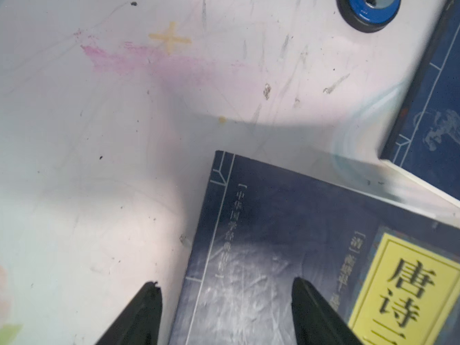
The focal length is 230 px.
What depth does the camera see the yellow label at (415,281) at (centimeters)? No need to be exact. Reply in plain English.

About 11 centimetres from the camera.

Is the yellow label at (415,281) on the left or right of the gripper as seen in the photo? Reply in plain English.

Pretty sure it's right.

